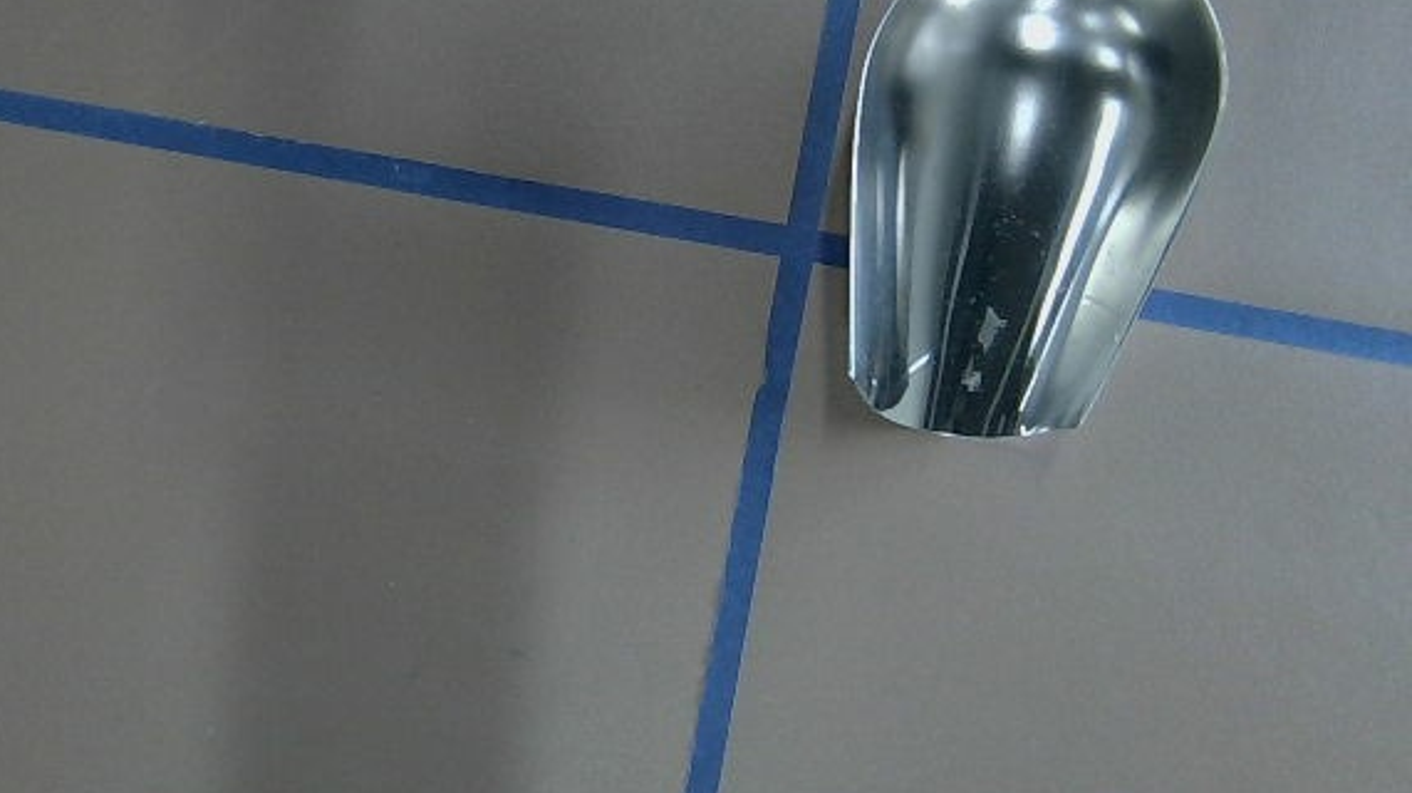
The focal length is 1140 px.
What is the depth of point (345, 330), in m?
0.353
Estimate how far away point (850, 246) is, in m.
0.335
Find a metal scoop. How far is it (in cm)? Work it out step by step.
Pixel: (1039, 179)
Endpoints: (886, 14), (1210, 137)
Size in the image = sqrt((1210 - 886)^2 + (137 - 14)^2) = 347 px
Real size: about 9.5 cm
Distance = focal length * real size / size in the image = 1140 * 9.5 / 347 = 31.2 cm
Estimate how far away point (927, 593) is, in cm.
34.8
